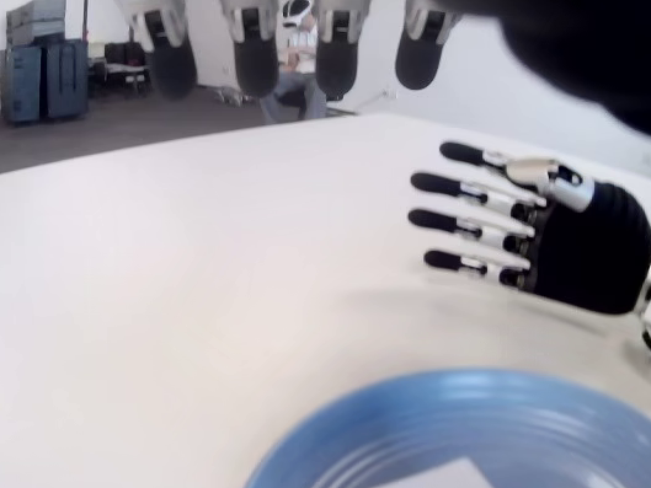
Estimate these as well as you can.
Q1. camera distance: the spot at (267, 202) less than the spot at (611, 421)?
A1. No.

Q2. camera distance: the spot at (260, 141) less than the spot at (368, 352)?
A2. No.

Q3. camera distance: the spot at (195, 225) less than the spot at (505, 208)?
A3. No.

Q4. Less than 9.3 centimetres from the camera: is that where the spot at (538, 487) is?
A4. No.

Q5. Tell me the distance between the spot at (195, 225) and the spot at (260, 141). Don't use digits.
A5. Thirty-two centimetres.

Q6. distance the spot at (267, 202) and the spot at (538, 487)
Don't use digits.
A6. Thirty-five centimetres.

